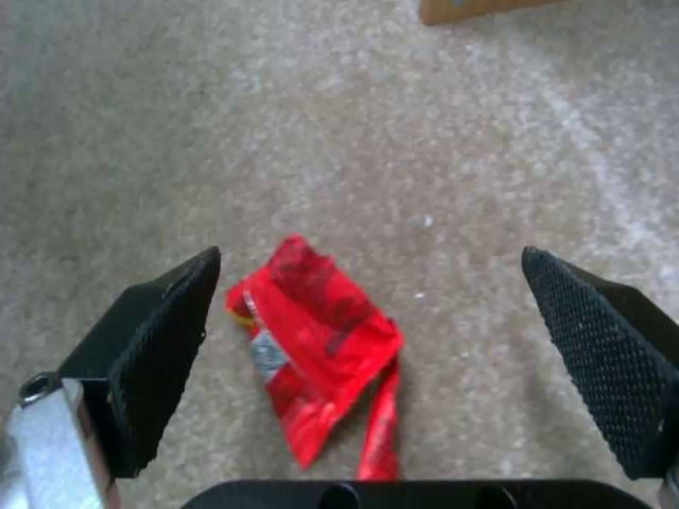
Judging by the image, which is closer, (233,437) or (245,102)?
(233,437)

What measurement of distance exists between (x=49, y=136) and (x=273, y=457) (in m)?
0.18

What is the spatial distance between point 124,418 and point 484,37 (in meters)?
0.24

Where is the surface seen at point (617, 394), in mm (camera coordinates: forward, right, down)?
(78, 64, 24)

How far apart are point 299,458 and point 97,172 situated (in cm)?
15.0

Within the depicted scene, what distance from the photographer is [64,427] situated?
0.06 metres

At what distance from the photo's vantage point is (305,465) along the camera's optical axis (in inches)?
4.83

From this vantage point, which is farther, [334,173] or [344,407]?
[334,173]

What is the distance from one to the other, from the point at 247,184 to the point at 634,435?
0.16 meters

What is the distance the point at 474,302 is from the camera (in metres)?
0.15

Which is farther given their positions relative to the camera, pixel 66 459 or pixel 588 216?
pixel 588 216

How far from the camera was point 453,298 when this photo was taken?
0.499 ft

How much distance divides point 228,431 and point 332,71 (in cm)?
15.5

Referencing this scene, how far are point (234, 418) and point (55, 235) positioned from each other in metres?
0.11

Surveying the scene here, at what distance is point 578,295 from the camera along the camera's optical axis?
91 millimetres

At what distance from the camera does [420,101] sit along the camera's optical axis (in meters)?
0.19

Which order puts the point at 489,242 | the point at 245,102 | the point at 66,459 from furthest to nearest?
the point at 245,102
the point at 489,242
the point at 66,459

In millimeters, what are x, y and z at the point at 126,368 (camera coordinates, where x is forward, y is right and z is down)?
(69, -43, 18)

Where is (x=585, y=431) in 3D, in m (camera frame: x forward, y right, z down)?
(0.132, 0.095, 0.052)

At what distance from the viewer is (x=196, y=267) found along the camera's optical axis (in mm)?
101

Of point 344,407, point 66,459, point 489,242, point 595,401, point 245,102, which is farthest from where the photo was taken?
point 245,102

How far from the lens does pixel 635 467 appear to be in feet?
0.24

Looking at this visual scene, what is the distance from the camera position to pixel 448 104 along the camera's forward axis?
0.19 metres
